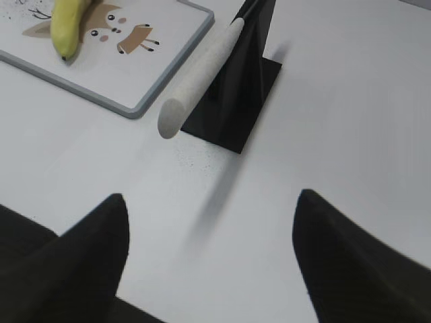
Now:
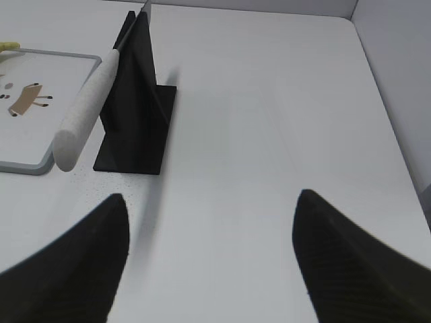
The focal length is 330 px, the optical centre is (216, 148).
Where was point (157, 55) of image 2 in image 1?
[271, 23]
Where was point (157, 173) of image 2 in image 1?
[239, 151]
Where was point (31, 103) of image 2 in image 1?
[139, 45]
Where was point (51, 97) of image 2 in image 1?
[158, 43]
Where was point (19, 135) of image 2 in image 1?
[122, 74]
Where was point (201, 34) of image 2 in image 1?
[324, 10]
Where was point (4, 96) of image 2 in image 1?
[116, 30]
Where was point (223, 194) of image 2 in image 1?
hidden
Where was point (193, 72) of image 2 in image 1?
[304, 52]
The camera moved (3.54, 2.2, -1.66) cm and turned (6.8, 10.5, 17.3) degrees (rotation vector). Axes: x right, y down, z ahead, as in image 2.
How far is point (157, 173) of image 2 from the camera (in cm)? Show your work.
Match in image 1: (239, 151)
Lens distortion: small
With the camera's turn undone = (239, 151) rotated by (-6.8, -10.5, -17.3) degrees = (185, 192)
Disparity in x = 185 - 157 = 28 px
Pixels from centre = 185 - 216 = -31 px
Depth = (focal length × move right - pixels from centre × move ahead) / disparity = (330 × 3.54 - (-31) × (-1.66)) / 28 = (1168.2 - 51.46) / 28 = 1116.74 / 28 = 39.9 cm
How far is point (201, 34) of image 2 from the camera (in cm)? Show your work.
Match in image 1: (324, 10)
Lens distortion: small
With the camera's turn undone = (324, 10) rotated by (-6.8, -10.5, -17.3) degrees = (221, 42)
Disparity in x = 221 - 201 = 20 px
Pixels from centre = 221 - 216 = 5 px
Depth = (focal length × move right - pixels from centre × move ahead) / disparity = (330 × 3.54 - 5 × (-1.66)) / 20 = (1168.2 - (-8.3)) / 20 = 1176.5 / 20 = 58.8 cm
